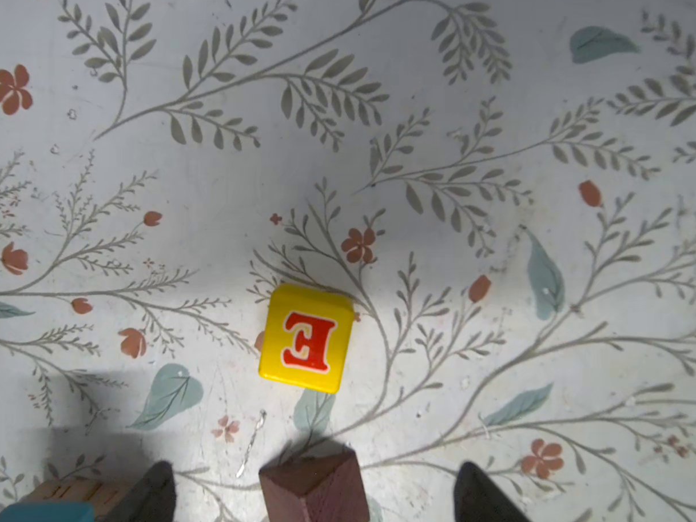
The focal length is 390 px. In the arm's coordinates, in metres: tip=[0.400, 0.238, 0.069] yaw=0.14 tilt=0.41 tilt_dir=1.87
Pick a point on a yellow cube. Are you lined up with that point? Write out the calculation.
Yellow cube: pixel (310, 318)
Going straight down, the gripper lands at: (322, 390)
Gap right in the picture: about -0.003 m
Gap up in the picture: about 0.031 m
Picture right, in the arm's axes = (cos(yaw), sin(yaw)) = (cos(0.14), sin(0.14)) = (0.990, 0.140)
Picture up, in the arm's axes = (-sin(yaw), cos(yaw)) = (-0.140, 0.990)
Move = gap right * picture right + gap up * picture up = -0.003 * (0.990, 0.140) + 0.031 * (-0.140, 0.990) = (-0.007, 0.030) m
Target = tip + move = (0.400, 0.238) + (-0.007, 0.030) = (0.393, 0.268) m
Distance to move = sqrt((-0.007)^2 + 0.030^2) = 0.031 m
Lined up (within 0.02 m)? 0.031 >= 0.02, so no
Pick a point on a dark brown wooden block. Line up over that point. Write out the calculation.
Dark brown wooden block: pixel (314, 494)
Going straight down, the gripper lands at: (322, 390)
Gap right in the picture: about -0.002 m
Gap up in the picture: about -0.030 m
Picture right, in the arm's axes = (cos(yaw), sin(yaw)) = (cos(0.14), sin(0.14)) = (0.990, 0.140)
Picture up, in the arm's axes = (-sin(yaw), cos(yaw)) = (-0.140, 0.990)
Move = gap right * picture right + gap up * picture up = -0.002 * (0.990, 0.140) + (-0.030) * (-0.140, 0.990) = (0.002, -0.030) m
Target = tip + move = (0.400, 0.238) + (0.002, -0.030) = (0.402, 0.208) m
Distance to move = sqrt(0.002^2 + (-0.030)^2) = 0.030 m
Lined up already (within 0.02 m)? 0.030 >= 0.02, so no
